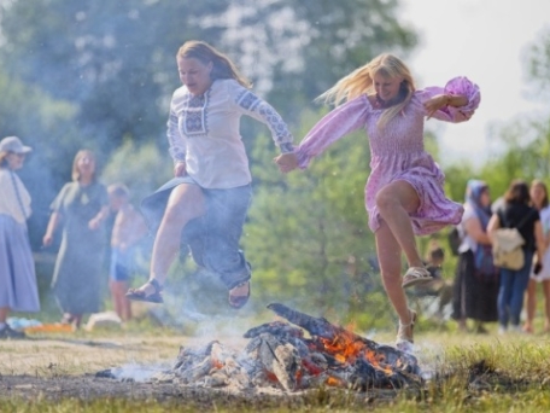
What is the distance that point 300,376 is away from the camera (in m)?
8.27

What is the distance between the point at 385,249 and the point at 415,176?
1.88 feet

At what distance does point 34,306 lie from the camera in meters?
14.9

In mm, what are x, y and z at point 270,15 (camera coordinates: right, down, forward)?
(-61, -2747, 21688)

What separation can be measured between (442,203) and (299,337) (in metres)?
1.69

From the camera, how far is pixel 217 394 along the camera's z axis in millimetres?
8094

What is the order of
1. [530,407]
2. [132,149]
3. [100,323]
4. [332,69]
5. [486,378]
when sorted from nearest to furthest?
[530,407] < [486,378] < [100,323] < [132,149] < [332,69]

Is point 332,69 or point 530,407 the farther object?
point 332,69

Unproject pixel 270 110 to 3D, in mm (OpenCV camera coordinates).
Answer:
(-28, -632, 9953)

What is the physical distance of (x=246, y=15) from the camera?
20891 millimetres

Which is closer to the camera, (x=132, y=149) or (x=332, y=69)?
(x=132, y=149)

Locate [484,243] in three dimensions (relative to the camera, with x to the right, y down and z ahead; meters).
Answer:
(2.46, 0.43, 17.76)

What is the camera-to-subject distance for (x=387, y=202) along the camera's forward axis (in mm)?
9820

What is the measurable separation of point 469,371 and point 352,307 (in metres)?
7.54

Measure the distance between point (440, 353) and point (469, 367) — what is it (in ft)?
2.83

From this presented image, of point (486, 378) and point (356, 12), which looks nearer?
point (486, 378)

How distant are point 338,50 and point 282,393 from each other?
68.8ft

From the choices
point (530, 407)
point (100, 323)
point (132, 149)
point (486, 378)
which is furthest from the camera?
point (132, 149)

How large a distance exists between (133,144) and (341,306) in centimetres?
418

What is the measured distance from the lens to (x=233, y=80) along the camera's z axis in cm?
1021

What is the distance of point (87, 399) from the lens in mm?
7716

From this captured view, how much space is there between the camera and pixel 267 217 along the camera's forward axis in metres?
19.3

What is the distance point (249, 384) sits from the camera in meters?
8.48
